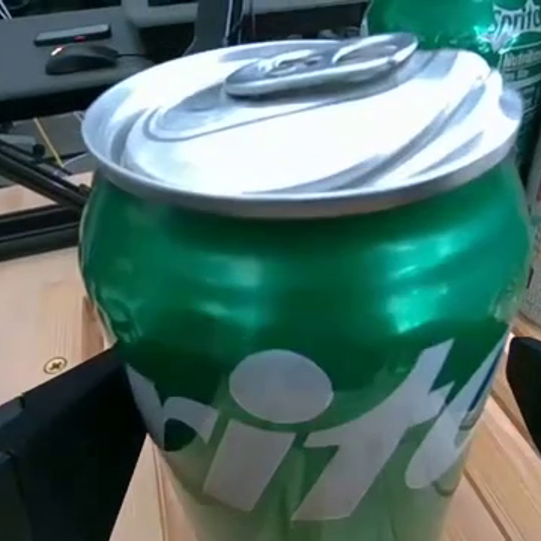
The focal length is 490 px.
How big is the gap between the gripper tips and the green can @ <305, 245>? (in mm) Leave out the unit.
52

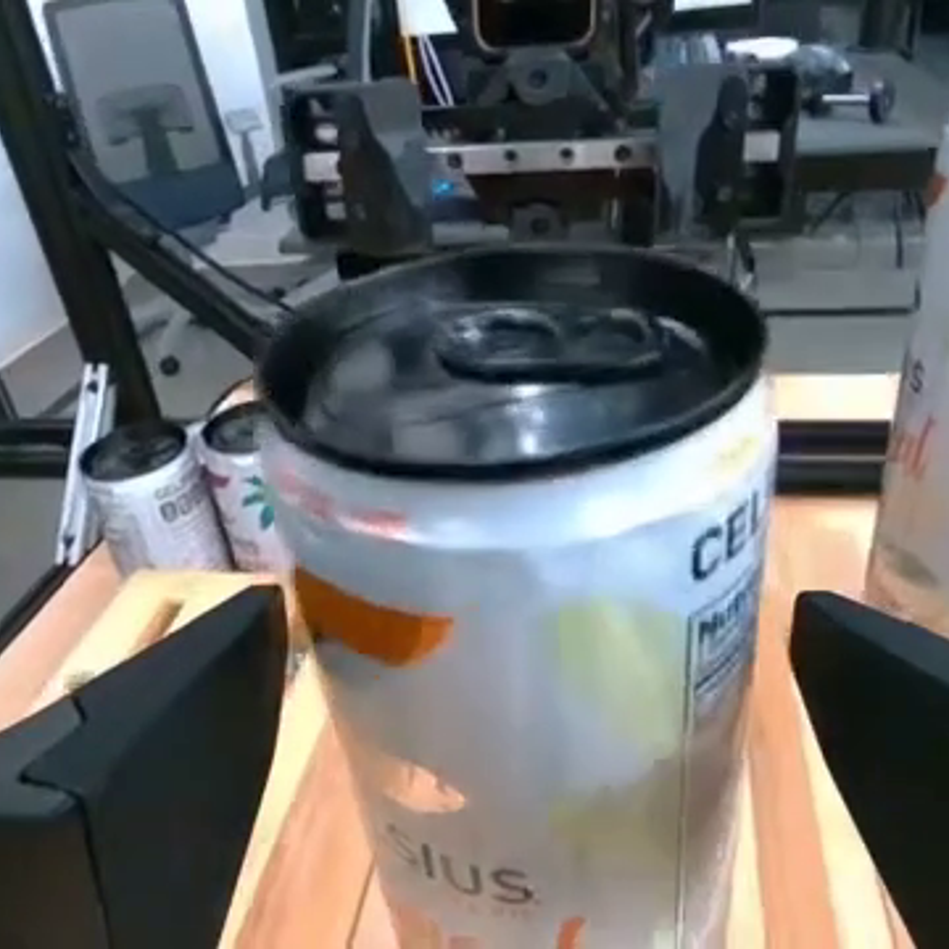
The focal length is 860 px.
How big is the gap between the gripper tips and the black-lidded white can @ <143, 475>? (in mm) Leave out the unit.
356

